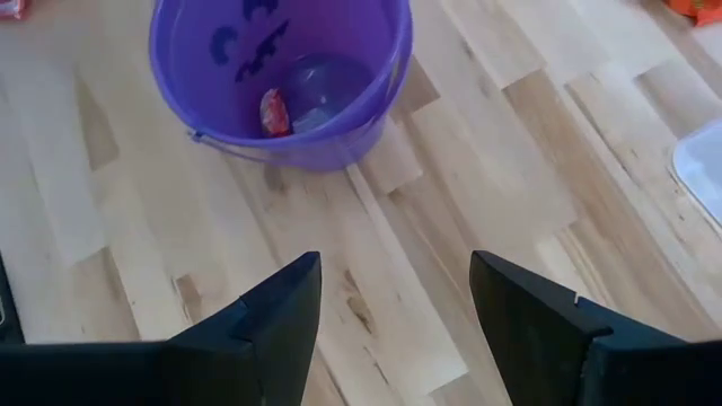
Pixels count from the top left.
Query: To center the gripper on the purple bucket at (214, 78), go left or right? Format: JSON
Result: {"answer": "left"}
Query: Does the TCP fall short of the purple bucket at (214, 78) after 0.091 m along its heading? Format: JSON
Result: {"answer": true}
